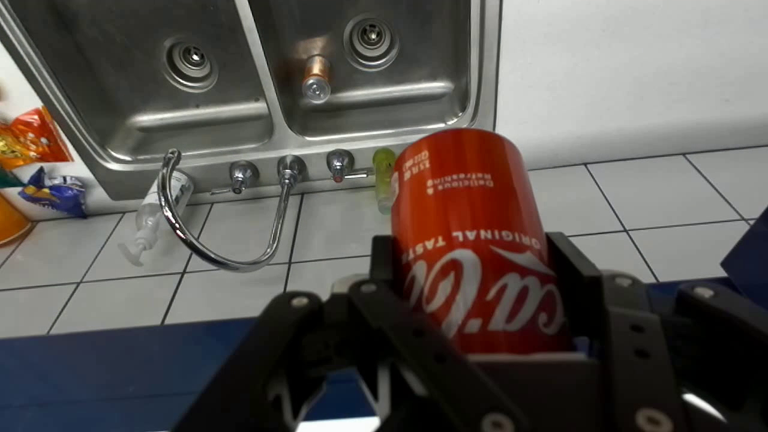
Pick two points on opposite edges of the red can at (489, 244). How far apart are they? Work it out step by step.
Physical size ≈ 5.1 cm
Opposite edges: (401, 266), (543, 231)
Size in pixels = sqrt((543 - 401)^2 + (266 - 231)^2) = 146 px
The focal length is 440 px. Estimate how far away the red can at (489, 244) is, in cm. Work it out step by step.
Depth = focal length * physical size / size in pixels = 440 * 5.1 / 146 = 15.4 cm
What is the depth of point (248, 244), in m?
0.86
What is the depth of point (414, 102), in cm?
91.3
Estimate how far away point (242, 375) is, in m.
0.09
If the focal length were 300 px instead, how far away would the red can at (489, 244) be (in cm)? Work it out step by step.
Depth = focal length * physical size / size in pixels = 300 * 5.1 / 146 = 10.5 cm
